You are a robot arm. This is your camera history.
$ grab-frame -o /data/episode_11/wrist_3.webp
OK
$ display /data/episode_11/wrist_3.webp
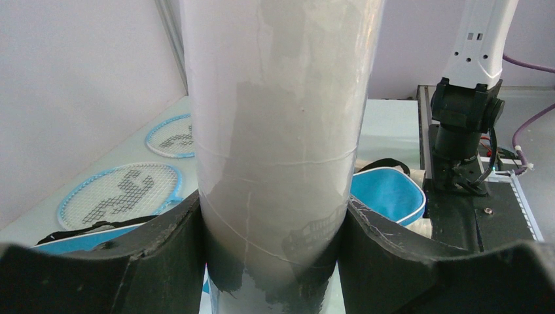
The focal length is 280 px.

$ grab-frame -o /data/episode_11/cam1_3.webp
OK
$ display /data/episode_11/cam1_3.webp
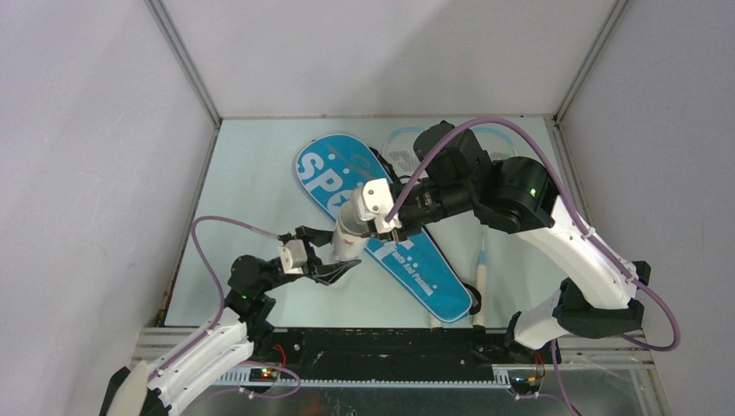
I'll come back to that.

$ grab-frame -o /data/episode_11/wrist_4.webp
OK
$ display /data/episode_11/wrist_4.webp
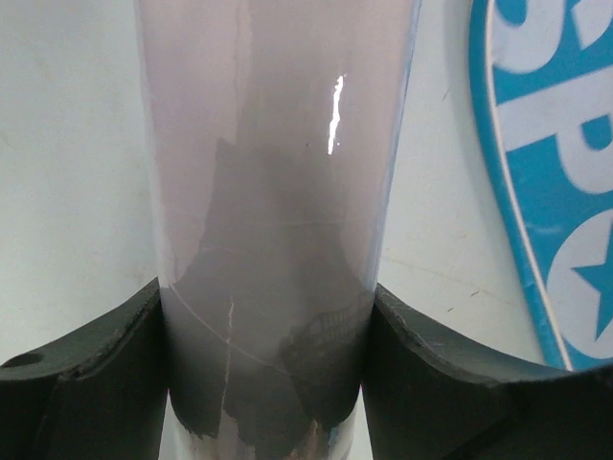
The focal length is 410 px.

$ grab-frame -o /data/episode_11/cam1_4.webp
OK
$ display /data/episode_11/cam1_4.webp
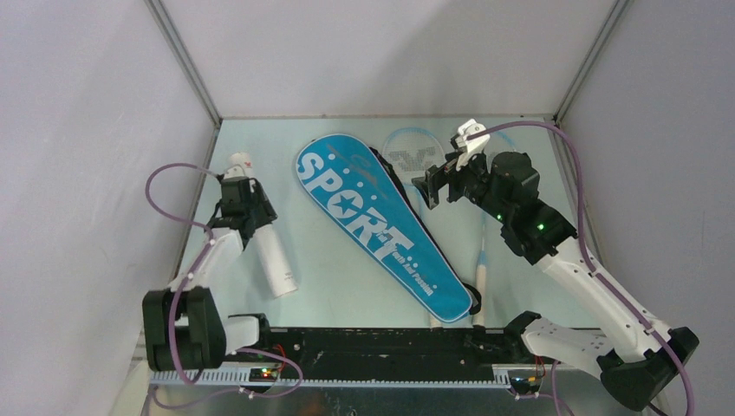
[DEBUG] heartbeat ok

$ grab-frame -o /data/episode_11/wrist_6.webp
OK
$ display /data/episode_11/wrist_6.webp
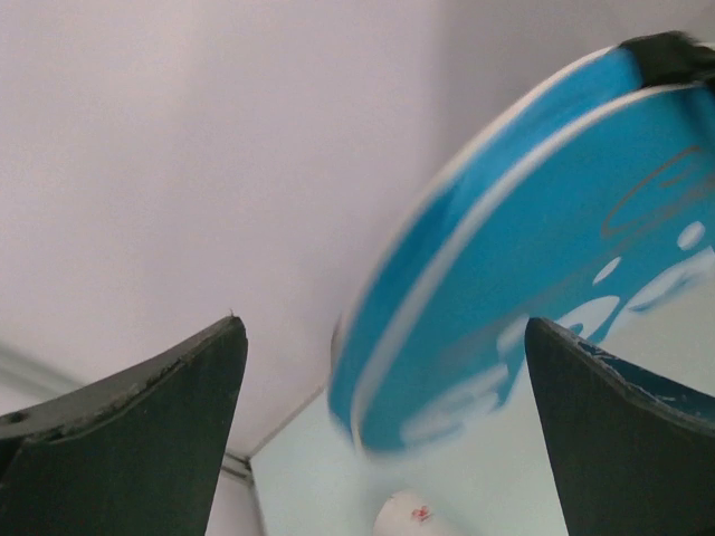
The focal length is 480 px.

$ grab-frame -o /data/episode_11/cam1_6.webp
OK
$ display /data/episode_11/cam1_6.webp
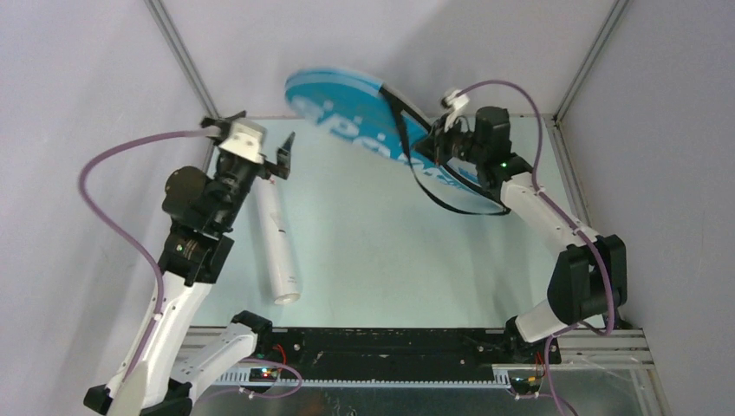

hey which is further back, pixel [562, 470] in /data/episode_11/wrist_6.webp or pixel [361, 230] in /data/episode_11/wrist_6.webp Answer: Pixel [361, 230] in /data/episode_11/wrist_6.webp is deeper.
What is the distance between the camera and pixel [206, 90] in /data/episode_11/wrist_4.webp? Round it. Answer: The camera is 3 in from pixel [206, 90] in /data/episode_11/wrist_4.webp.
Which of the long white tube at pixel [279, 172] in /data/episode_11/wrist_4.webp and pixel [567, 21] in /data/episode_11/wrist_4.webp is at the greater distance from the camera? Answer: Pixel [567, 21] in /data/episode_11/wrist_4.webp, I'd say.
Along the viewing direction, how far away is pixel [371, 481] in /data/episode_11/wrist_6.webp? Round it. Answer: 24 in, roughly.
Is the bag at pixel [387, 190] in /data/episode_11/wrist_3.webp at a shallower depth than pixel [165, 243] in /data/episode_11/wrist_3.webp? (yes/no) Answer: no
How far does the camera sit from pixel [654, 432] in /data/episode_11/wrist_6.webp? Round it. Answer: I'd say 3 in.
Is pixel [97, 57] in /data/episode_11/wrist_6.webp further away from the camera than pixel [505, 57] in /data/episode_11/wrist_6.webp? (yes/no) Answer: no
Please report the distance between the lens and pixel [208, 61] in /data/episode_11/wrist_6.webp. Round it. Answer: That's 22 in.
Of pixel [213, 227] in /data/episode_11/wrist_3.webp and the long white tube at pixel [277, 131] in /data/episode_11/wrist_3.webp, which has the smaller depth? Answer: The long white tube at pixel [277, 131] in /data/episode_11/wrist_3.webp is closer.
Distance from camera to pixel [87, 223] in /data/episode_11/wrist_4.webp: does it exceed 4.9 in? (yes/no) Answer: yes
